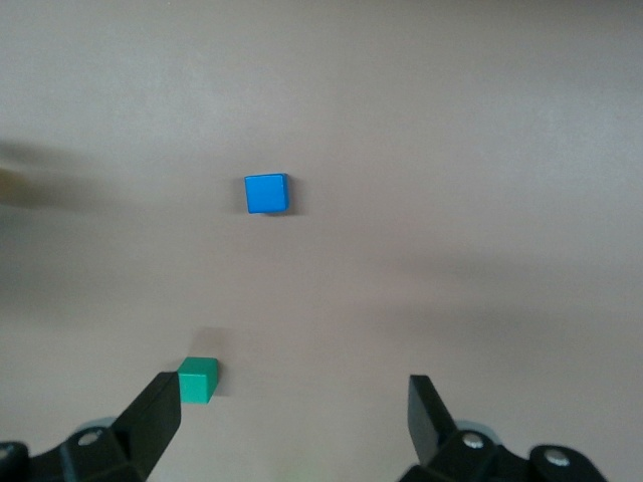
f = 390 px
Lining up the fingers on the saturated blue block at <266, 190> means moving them 2.4 in to the left and 3.4 in up.
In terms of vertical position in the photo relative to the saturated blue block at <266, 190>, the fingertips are further down.
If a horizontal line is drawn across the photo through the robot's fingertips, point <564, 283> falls above it.
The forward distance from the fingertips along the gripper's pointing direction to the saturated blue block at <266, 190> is 14.1 in.
